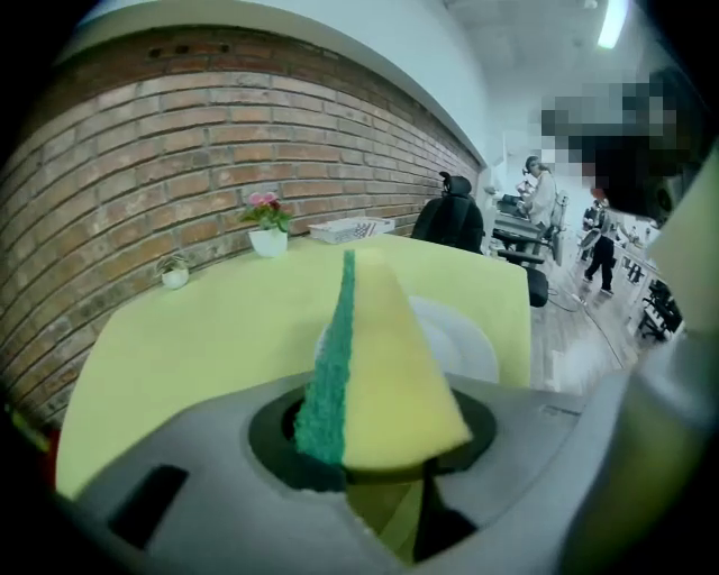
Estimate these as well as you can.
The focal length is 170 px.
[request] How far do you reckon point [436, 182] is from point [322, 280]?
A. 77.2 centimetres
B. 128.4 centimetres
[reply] B. 128.4 centimetres
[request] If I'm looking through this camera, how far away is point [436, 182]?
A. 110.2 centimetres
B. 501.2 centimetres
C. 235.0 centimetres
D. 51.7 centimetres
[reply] A. 110.2 centimetres
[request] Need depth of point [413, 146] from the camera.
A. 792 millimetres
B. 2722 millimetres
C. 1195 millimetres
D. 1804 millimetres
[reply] A. 792 millimetres
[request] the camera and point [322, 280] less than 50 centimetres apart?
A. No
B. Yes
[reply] B. Yes
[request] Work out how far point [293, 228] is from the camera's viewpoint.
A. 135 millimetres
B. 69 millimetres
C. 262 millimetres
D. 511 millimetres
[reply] D. 511 millimetres
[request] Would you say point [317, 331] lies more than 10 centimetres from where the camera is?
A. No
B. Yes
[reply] B. Yes
